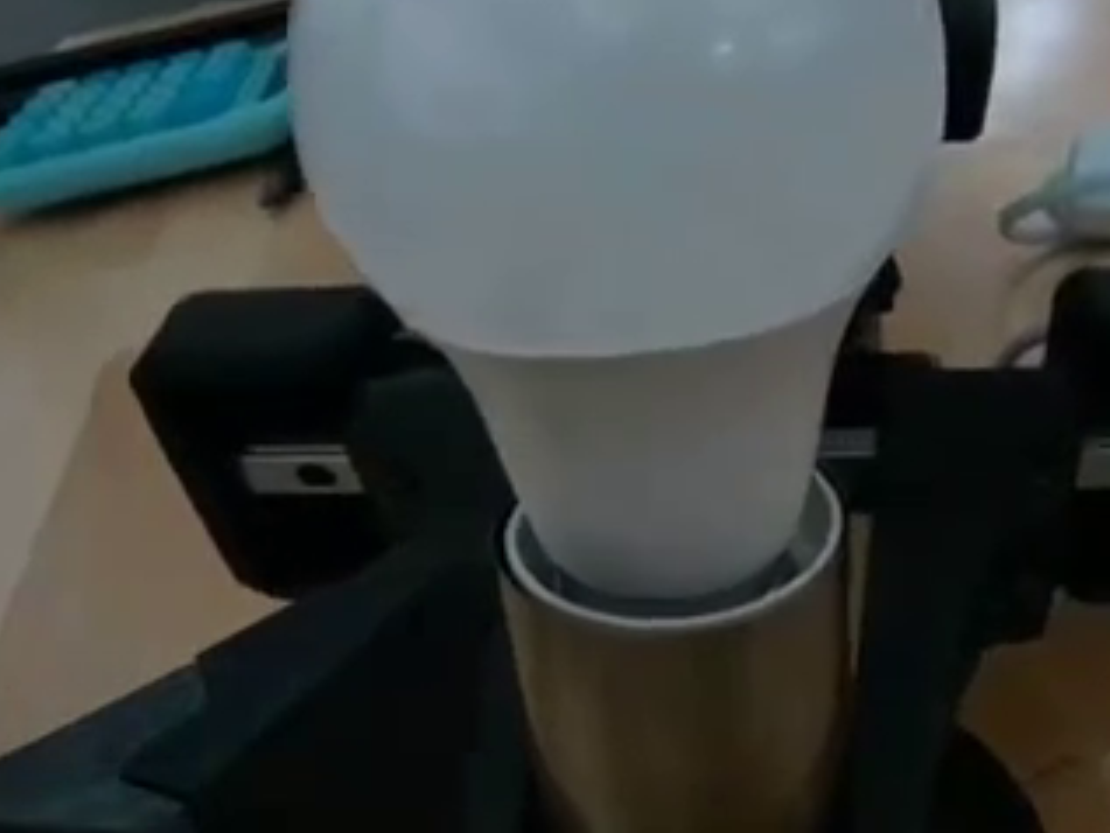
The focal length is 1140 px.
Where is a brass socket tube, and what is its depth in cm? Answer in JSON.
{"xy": [656, 761], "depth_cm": 11.8}
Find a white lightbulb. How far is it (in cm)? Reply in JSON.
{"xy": [614, 82], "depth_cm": 8.4}
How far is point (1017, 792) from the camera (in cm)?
16.0
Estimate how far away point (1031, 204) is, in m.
0.292
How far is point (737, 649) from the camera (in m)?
0.113
